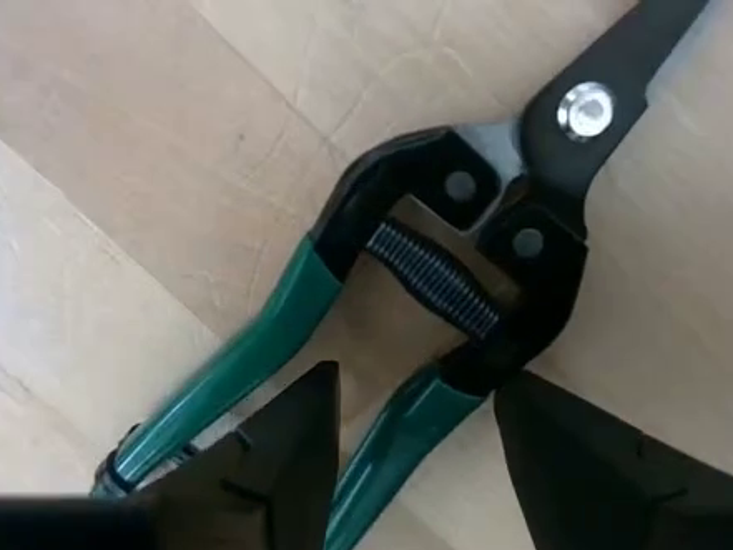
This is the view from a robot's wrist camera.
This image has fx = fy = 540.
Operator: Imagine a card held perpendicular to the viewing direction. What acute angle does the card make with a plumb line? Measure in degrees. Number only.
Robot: 71
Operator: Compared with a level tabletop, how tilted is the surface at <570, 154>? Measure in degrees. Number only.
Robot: 10
